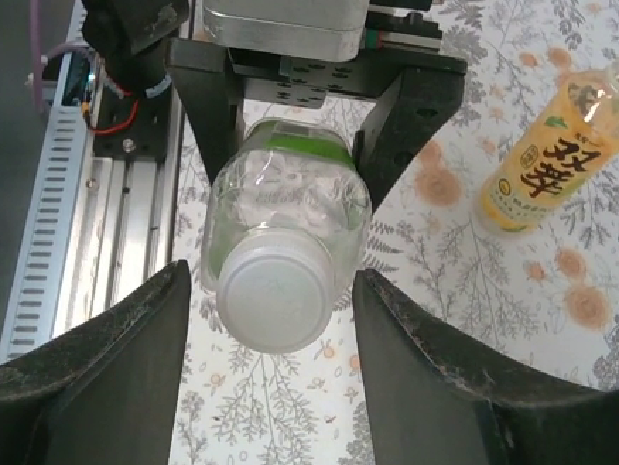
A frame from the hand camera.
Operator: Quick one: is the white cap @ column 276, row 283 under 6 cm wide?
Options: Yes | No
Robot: Yes
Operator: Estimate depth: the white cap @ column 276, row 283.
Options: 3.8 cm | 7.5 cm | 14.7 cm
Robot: 14.7 cm
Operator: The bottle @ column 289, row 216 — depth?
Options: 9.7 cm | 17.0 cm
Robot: 17.0 cm
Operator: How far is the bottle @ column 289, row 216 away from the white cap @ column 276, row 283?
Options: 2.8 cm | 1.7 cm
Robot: 2.8 cm
